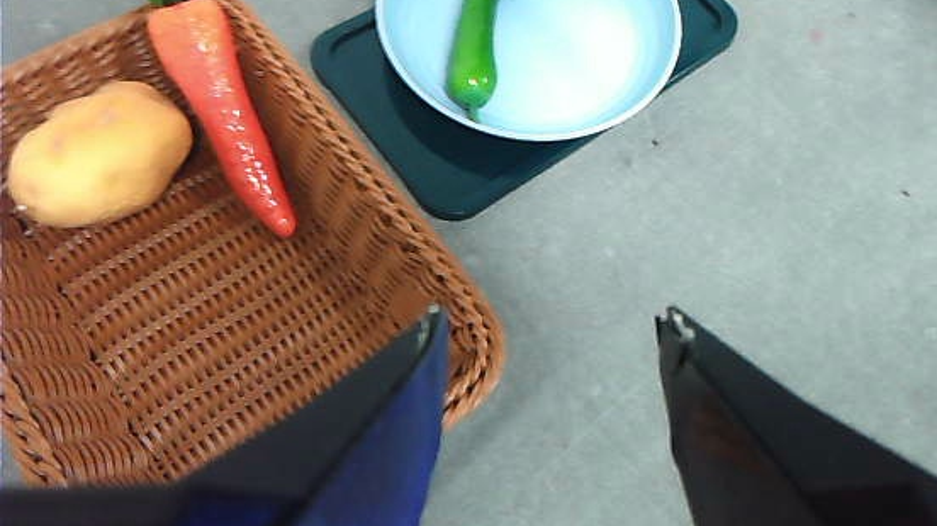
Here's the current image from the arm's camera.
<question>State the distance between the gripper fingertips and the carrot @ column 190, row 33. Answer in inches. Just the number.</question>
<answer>14.7</answer>
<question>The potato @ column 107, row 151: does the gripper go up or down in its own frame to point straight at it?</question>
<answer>down</answer>
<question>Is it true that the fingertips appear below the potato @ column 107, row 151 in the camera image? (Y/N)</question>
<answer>Y</answer>
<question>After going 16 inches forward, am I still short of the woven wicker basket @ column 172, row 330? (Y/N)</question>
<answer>N</answer>
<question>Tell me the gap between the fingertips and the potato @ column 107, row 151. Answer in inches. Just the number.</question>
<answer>13.9</answer>
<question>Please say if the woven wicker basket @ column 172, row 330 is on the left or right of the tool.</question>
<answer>left</answer>
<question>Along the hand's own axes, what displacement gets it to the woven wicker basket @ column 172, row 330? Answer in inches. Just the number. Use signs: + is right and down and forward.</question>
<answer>[-7.9, 5.7, 9.7]</answer>
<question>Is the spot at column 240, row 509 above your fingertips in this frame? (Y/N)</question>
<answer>N</answer>
